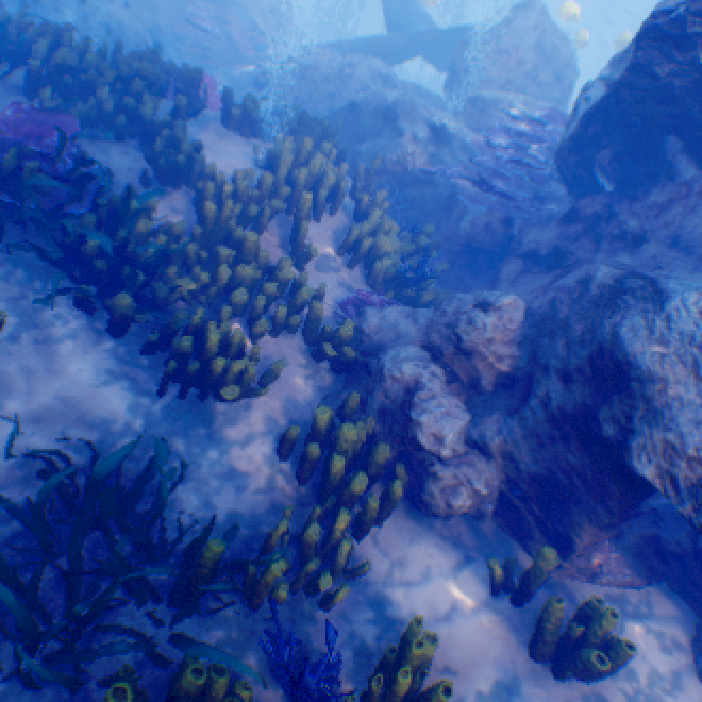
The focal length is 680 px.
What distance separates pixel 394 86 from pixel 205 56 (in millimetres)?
5116

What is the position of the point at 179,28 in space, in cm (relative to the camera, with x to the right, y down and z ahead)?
(-439, -829, 1698)

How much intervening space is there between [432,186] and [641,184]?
3.70 meters

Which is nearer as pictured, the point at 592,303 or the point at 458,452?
the point at 458,452

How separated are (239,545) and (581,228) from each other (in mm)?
5456

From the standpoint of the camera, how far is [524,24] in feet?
48.5

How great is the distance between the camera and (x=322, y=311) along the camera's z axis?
7.70 m

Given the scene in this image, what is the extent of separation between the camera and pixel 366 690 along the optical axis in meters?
4.83

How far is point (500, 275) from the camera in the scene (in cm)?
896

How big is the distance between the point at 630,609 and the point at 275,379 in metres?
3.93

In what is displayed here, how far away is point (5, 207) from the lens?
260 inches

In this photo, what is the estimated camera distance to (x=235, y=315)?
23.6 ft

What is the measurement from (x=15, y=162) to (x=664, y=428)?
6.11 m

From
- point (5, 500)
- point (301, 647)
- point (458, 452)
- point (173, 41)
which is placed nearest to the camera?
point (5, 500)

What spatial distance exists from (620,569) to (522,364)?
209cm

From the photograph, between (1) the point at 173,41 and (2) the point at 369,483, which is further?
(1) the point at 173,41

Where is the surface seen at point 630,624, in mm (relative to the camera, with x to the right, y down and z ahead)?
(2485, 2411, 6224)

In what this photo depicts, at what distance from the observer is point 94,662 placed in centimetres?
455

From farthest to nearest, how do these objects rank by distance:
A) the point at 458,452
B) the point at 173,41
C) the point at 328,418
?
the point at 173,41, the point at 328,418, the point at 458,452

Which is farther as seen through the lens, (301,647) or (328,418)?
(328,418)

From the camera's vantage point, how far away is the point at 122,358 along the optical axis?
20.8 feet

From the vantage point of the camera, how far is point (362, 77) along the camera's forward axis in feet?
54.0

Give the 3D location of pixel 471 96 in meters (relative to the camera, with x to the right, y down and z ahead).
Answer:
(2.42, -5.19, 13.59)
